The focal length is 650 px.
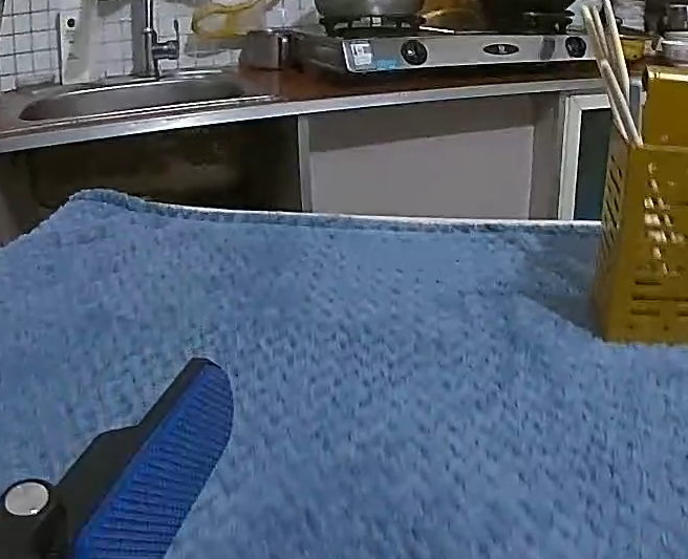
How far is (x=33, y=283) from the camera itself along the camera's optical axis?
468mm

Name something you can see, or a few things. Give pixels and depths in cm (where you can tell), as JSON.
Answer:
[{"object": "sink", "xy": [127, 103]}, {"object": "blue towel", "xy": [389, 438], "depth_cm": 32.2}]

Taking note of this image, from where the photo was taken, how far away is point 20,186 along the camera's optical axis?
103.2cm

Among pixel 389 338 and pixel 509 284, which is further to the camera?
pixel 509 284

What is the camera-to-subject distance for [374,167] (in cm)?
126.0

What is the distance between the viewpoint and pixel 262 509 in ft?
0.92

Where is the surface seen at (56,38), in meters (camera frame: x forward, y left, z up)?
(1.394, 0.729, 0.541)

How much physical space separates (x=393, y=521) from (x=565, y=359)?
16.2cm

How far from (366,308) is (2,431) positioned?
0.824 feet

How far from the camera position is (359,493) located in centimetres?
28.8

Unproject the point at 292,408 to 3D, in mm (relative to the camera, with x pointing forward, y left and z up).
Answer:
(346, 30, -69)

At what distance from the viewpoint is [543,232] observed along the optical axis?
547 mm

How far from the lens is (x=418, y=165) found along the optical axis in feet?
4.28

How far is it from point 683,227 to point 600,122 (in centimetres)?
114.7

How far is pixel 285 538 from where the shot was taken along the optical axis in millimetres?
264

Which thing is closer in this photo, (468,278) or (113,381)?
(113,381)

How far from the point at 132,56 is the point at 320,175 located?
0.62 metres

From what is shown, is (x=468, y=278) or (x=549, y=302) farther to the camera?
(x=468, y=278)
